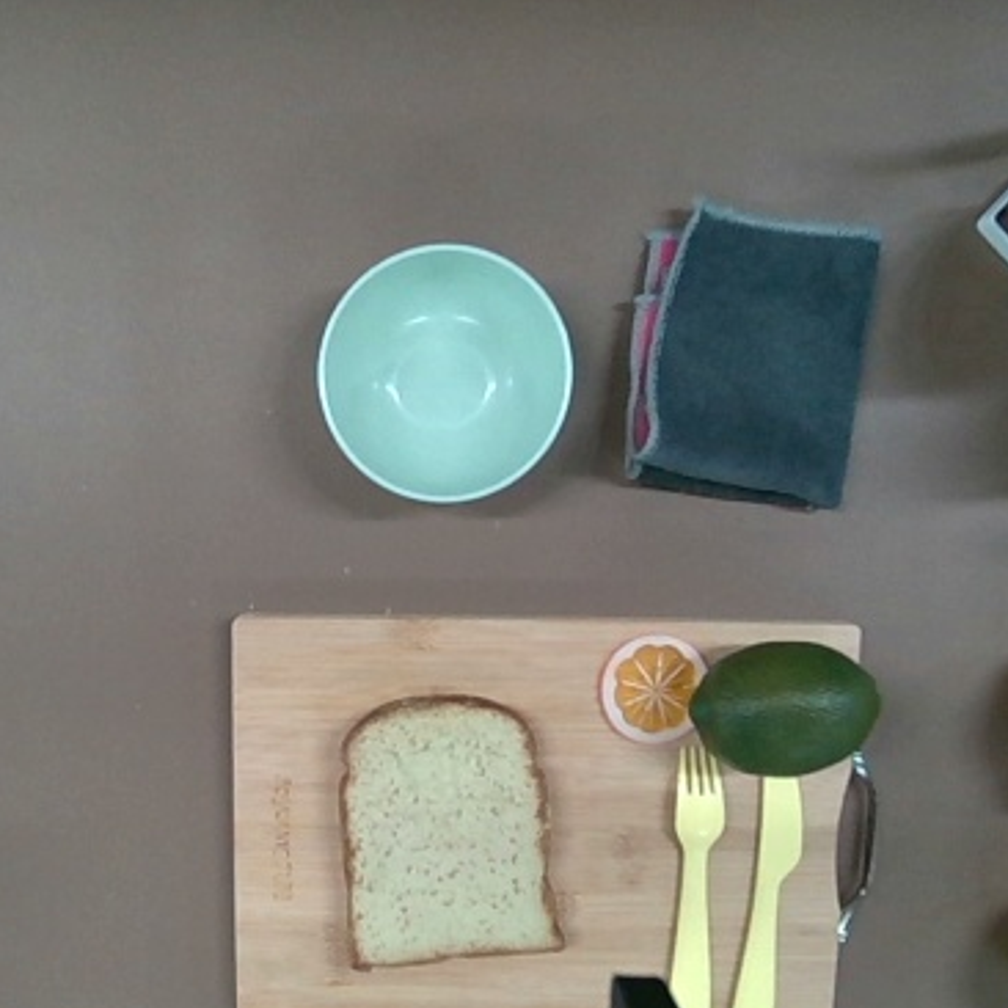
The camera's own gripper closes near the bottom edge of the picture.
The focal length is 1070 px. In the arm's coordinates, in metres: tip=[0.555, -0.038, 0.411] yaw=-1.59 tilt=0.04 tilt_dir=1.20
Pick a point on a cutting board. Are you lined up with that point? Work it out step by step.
Cutting board: pixel (309, 676)
Going straight down, the gripper lands at: (373, 647)
Error right in the picture ≈ -0.035 m
Error up in the picture ≈ -0.015 m
Picture right, in the arm's axes = (cos(yaw), sin(yaw)) = (cos(-1.59), sin(-1.59)) = (-0.019, -1.000)
Picture up, in the arm's axes = (-sin(yaw), cos(yaw)) = (1.000, -0.019)
Move = error right × picture right + error up × picture up = -0.035 × (-0.019, -1.000) + (-0.015) × (1.000, -0.019) = (-0.014, 0.035) m
Target = tip + move = (0.555, -0.038) + (-0.014, 0.035) = (0.541, -0.003) m
Length of the move = √((-0.014)² + 0.035²) = 0.038 m
Lined up (within 0.02 m)? 0.038 ≥ 0.02, so no
